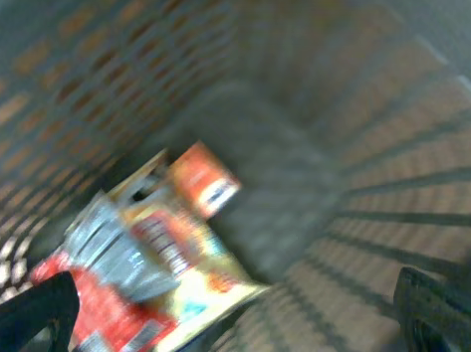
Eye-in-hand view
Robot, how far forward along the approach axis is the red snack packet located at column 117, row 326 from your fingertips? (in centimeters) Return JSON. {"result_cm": 15.1}
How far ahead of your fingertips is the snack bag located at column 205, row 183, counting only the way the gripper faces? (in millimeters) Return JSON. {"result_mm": 257}
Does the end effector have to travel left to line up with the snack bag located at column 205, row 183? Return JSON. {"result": true}
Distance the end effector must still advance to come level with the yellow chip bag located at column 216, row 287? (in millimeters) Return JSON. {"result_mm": 180}
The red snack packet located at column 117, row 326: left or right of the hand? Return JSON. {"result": "left"}
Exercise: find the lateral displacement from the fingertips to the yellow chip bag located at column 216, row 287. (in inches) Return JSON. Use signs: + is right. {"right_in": -0.9}
